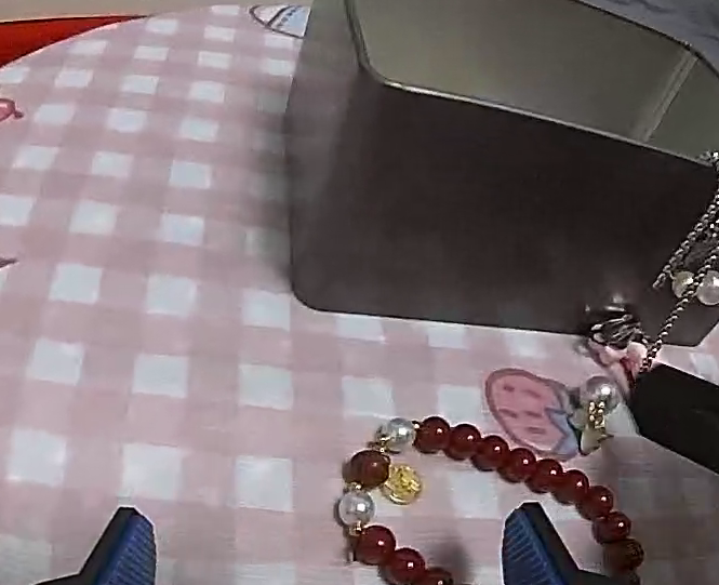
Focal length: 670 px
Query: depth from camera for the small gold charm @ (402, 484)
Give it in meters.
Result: It's 0.143 meters away.
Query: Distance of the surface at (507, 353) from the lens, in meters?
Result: It's about 0.180 meters away.
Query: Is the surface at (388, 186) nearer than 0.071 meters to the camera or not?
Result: No
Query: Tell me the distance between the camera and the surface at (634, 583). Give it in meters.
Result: 0.140 meters.
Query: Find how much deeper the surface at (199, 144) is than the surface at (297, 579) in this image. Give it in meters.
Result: The surface at (199, 144) sits 0.082 meters further back.
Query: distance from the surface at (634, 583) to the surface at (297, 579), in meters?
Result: It's about 0.082 meters.
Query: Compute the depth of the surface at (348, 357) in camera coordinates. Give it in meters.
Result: Roughly 0.164 meters.
